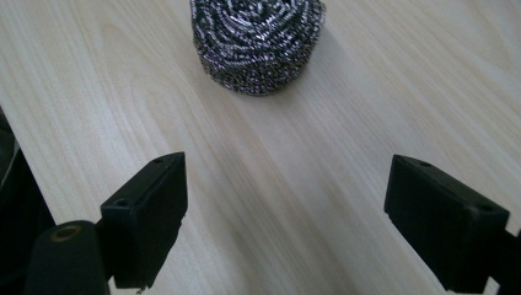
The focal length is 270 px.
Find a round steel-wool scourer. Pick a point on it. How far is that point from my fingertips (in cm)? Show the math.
Where the fingertips would meet: pixel (281, 162), depth ≈ 11.2 cm
Round steel-wool scourer: pixel (256, 35), depth ≈ 10.4 cm
Forward = object depth - fingertip depth = 10.4 - 11.2 = -0.8 cm
Right of the fingertips ≈ -1.0 cm
Down from the fingertips ≈ -5.0 cm
Straight-line distance = √(forward² + right² + down²) = √((-0.8)² + (-1.0)² + (-5.0)²) = 5.2 cm
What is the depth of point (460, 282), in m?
0.065
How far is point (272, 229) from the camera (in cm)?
12.9
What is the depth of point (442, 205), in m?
0.069
